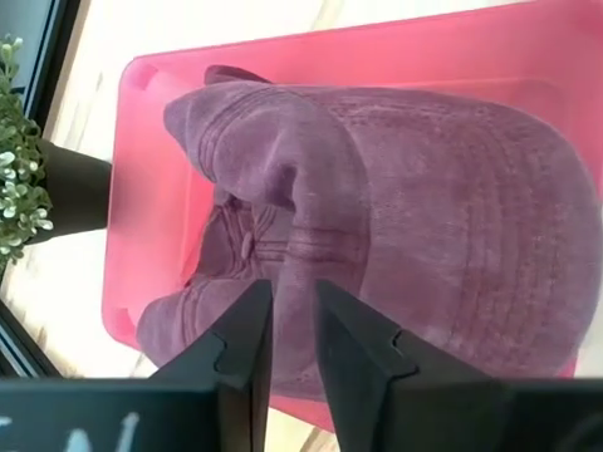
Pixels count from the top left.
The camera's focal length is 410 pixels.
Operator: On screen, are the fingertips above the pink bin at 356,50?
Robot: no
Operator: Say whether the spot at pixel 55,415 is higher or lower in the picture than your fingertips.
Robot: lower
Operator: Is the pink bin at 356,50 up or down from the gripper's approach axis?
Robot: up
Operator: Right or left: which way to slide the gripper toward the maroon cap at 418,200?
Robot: right
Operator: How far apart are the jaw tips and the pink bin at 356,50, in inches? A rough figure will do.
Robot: 6
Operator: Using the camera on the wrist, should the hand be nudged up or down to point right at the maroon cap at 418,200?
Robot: up
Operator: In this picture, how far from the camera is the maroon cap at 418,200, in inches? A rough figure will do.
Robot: 6
